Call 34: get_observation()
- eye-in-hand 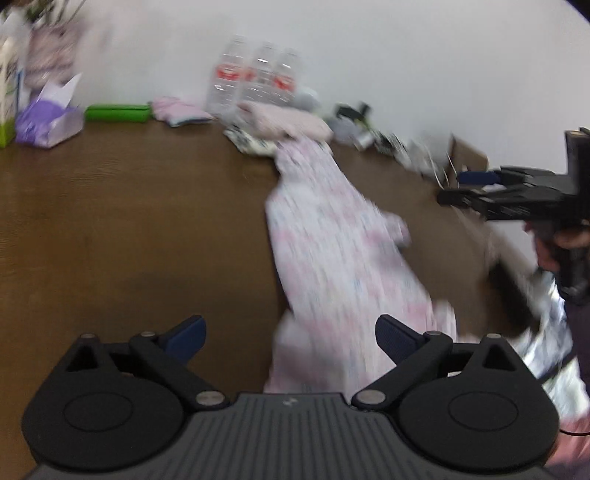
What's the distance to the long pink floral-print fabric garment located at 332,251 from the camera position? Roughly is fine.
32 cm
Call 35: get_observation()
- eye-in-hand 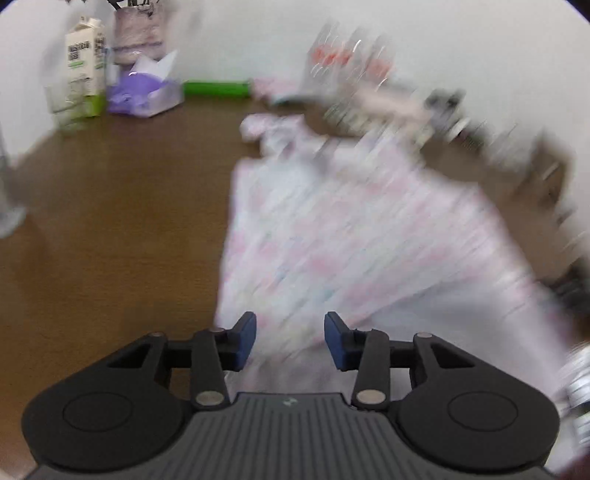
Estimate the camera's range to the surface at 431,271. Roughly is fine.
24 cm
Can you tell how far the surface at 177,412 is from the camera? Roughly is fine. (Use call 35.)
5 cm
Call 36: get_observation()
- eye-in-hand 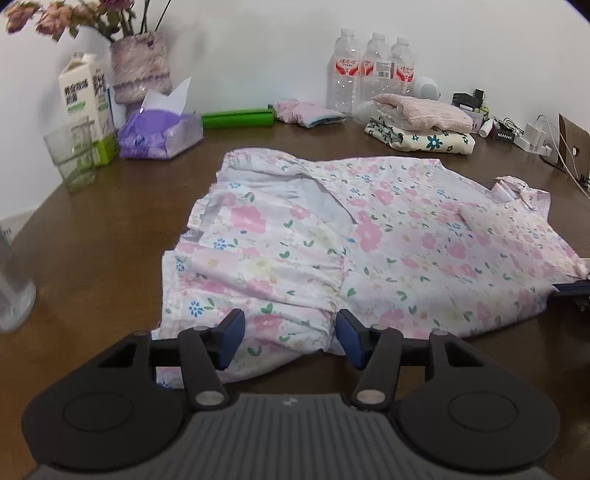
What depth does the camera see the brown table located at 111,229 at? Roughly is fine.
25 cm
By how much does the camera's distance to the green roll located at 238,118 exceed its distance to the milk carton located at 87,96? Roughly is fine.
18 cm
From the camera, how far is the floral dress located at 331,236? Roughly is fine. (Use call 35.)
26 cm
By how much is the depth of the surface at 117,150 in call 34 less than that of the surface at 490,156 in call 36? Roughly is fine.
11 cm
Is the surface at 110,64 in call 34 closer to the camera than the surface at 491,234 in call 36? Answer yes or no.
no
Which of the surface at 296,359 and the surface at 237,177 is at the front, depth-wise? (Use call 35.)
the surface at 296,359
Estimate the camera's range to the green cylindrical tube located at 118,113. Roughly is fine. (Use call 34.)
46 cm
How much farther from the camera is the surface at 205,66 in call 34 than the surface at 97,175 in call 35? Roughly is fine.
29 cm
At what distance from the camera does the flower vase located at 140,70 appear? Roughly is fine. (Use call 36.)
41 cm
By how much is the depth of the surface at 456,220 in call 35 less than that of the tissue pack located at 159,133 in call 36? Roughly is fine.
6 cm
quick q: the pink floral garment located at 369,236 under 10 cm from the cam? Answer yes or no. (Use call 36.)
no
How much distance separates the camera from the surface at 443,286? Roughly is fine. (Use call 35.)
23 cm
